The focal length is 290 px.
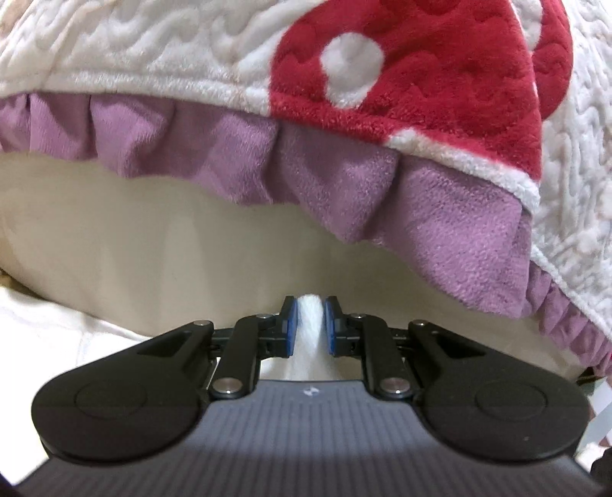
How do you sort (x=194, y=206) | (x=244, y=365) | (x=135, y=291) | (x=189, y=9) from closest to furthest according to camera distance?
(x=244, y=365)
(x=189, y=9)
(x=194, y=206)
(x=135, y=291)

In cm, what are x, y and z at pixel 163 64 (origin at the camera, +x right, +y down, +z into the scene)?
(-7.8, -9.2, 11.6)

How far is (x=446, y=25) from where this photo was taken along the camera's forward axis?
100 mm

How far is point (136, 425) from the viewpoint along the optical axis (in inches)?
1.69

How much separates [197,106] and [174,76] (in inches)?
0.88

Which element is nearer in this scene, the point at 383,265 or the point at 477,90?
the point at 477,90

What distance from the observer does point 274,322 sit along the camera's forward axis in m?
0.100

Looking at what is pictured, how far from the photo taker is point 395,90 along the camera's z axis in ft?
0.391

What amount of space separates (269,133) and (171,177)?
69 millimetres

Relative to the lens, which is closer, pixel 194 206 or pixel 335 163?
pixel 335 163

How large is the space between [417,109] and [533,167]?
67 mm

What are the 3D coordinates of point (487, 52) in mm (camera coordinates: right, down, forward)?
(88, -92, 98)

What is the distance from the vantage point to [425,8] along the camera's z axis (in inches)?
3.92

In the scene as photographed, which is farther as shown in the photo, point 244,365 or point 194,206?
point 194,206

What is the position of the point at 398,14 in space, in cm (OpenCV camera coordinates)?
(4.5, -11.2, 10.5)

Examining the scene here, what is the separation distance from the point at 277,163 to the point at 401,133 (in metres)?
0.065

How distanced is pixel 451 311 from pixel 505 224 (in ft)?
0.405

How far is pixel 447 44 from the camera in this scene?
104 millimetres

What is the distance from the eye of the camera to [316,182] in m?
0.145

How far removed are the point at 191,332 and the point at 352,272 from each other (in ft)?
0.417

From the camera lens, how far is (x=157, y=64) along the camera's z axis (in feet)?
0.378

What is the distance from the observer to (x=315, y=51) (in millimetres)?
120

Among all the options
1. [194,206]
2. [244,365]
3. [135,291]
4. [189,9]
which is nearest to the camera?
[244,365]
